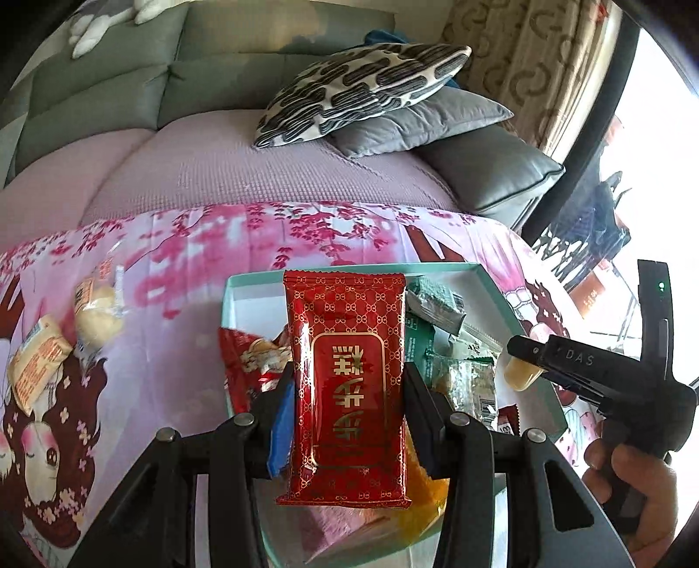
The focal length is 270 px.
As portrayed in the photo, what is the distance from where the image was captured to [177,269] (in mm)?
236

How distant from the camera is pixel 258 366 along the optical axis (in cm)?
15.7

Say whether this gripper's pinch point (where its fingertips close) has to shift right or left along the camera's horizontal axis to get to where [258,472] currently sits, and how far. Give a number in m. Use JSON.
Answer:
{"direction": "left", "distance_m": 0.026}

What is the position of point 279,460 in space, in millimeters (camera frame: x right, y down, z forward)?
(-22, 50, 73)

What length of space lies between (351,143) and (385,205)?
0.530 ft

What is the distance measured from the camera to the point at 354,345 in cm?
11.1

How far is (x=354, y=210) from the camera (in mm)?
360

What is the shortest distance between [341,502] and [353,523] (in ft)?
0.19

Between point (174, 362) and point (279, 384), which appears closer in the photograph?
point (279, 384)

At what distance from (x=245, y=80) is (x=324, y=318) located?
866 millimetres

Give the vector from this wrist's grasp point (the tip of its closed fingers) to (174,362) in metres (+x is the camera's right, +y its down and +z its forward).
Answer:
(-0.142, 0.016, 0.053)

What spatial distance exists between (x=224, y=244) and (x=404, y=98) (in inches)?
15.71

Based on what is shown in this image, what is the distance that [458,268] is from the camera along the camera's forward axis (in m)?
0.31

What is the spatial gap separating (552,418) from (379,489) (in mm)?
248

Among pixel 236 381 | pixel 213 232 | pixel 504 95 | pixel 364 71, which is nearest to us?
pixel 236 381

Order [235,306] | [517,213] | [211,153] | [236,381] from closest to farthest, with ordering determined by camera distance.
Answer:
[236,381], [235,306], [211,153], [517,213]

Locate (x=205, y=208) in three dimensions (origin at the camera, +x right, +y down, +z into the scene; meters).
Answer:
(-0.190, -0.124, 0.306)

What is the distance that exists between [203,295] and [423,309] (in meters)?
0.20

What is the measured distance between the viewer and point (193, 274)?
0.24m

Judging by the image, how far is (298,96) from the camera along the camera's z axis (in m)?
0.39

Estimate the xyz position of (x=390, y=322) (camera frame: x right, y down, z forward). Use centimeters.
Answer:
(1.8, 0.9, 11.4)

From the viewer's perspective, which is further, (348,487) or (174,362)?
(174,362)

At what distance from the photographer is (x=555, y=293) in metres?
0.38

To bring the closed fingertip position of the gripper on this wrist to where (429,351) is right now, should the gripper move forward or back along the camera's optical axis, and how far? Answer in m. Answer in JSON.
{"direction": "forward", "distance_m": 0.082}

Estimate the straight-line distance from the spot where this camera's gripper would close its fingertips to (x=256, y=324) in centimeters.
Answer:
12.1

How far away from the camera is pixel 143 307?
0.660 ft

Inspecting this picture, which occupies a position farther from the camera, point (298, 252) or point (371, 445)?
point (298, 252)
